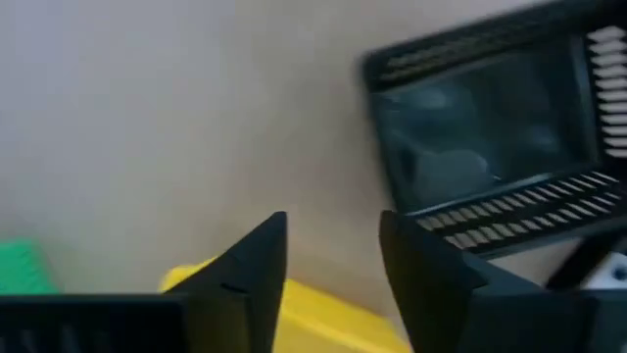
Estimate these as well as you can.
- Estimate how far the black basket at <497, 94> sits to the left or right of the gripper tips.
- 0.102 m right
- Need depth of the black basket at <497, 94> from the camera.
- 0.192 m
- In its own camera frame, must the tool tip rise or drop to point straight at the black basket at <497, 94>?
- Up
